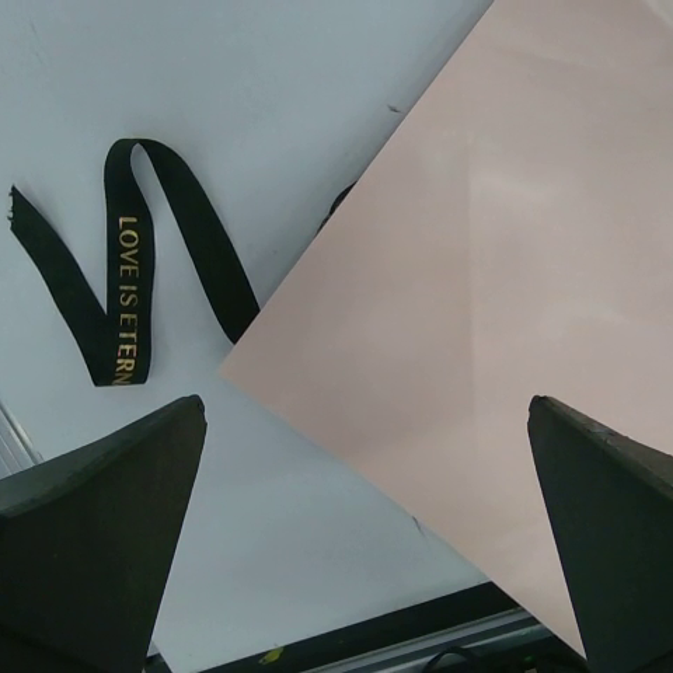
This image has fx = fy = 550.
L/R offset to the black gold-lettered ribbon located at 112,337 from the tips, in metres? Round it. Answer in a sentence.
Seen from the wrist camera, the black gold-lettered ribbon located at 112,337 is offset from the fingertips by 0.14 metres to the left.
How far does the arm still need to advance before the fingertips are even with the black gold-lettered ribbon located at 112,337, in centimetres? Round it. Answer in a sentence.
Measured along the approach axis, the fingertips are short of the black gold-lettered ribbon located at 112,337 by 11 centimetres.
